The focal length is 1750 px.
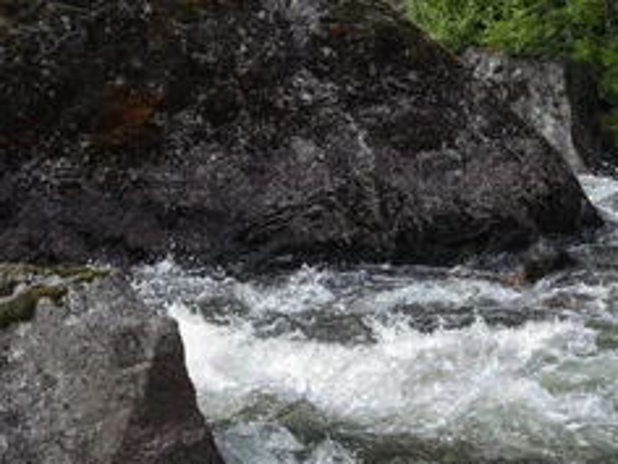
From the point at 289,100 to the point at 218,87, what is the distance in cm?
75

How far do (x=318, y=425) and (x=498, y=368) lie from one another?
1847 mm

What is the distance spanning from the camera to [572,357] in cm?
1411

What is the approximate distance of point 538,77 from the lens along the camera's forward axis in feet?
77.9

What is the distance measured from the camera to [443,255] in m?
18.1

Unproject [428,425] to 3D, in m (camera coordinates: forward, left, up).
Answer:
(12.61, -0.86, -1.40)

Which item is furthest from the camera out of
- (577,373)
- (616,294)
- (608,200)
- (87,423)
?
(608,200)

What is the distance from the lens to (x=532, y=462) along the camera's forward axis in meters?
11.7

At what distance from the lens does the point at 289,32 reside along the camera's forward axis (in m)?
18.5

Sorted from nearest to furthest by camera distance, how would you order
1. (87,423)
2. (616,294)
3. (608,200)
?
1. (87,423)
2. (616,294)
3. (608,200)

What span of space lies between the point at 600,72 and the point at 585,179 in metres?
2.13

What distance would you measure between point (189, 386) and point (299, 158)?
7164mm

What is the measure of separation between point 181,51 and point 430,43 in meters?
2.70

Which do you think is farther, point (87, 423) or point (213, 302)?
point (213, 302)

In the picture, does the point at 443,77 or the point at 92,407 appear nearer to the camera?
the point at 92,407

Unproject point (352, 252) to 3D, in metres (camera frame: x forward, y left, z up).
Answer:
(17.90, -0.44, -0.22)

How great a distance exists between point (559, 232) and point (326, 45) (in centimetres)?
323

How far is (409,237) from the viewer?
712 inches

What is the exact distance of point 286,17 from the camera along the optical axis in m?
18.5

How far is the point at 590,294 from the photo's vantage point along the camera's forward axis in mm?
16633

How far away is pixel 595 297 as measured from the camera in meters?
16.5

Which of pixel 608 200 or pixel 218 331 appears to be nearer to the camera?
pixel 218 331

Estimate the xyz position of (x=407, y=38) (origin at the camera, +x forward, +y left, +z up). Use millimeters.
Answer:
(18795, -1056, 2080)
